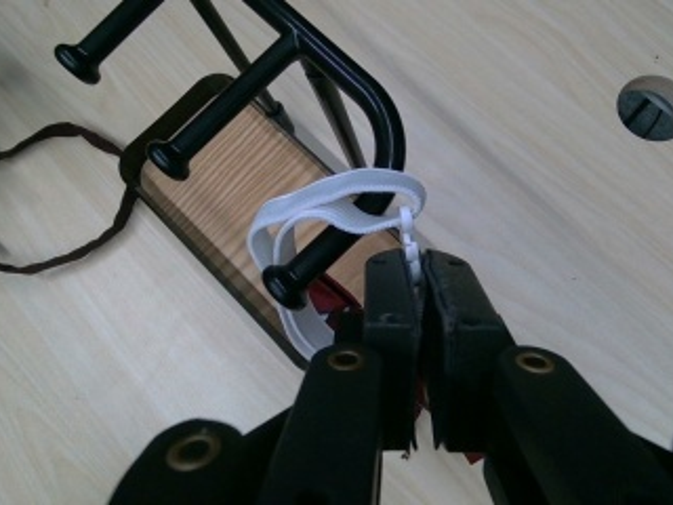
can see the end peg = True.
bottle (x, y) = Not in view.
